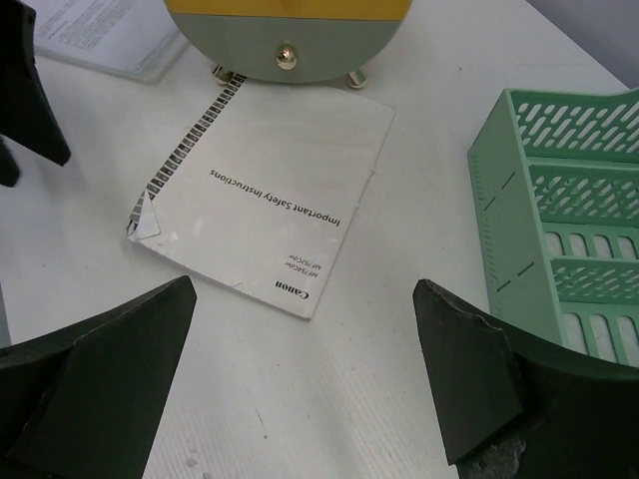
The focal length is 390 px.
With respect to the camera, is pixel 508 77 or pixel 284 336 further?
pixel 508 77

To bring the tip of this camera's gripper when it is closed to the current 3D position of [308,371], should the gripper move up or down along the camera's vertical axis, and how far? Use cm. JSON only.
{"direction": "down", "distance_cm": 8.4}

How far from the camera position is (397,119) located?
16.99 inches

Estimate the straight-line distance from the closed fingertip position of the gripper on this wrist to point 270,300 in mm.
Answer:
188

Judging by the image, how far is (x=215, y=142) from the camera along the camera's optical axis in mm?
392

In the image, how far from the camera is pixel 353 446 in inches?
11.32

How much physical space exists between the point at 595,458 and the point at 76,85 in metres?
0.54

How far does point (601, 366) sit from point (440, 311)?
0.05 metres

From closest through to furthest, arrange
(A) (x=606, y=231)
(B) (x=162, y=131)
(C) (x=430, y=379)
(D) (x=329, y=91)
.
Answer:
(C) (x=430, y=379), (A) (x=606, y=231), (B) (x=162, y=131), (D) (x=329, y=91)

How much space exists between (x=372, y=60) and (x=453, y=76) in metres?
0.10

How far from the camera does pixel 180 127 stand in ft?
1.37

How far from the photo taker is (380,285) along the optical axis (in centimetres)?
34.4

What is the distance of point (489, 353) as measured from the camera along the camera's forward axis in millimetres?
87

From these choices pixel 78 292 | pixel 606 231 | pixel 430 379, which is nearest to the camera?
pixel 430 379

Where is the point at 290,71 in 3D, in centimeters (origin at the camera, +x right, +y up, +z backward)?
(-3.1, 18.2, -40.8)

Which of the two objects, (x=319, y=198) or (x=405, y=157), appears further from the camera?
(x=405, y=157)

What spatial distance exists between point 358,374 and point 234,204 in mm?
189

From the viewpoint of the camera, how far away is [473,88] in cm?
45.8

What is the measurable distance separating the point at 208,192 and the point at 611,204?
1.205ft

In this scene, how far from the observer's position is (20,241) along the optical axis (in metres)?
0.35

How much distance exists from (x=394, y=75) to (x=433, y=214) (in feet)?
0.63

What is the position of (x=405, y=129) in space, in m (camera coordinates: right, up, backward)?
(0.094, 0.127, -0.425)

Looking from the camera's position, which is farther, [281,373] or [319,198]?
[319,198]

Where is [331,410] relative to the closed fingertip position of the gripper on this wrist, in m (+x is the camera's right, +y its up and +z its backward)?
(0.016, -0.110, -0.149)

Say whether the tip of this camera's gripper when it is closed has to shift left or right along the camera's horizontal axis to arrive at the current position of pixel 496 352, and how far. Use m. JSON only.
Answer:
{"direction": "right", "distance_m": 0.044}

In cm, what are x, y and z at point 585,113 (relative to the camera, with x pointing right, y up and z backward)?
(26.1, 13.0, -37.9)

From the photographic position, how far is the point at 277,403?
299 millimetres
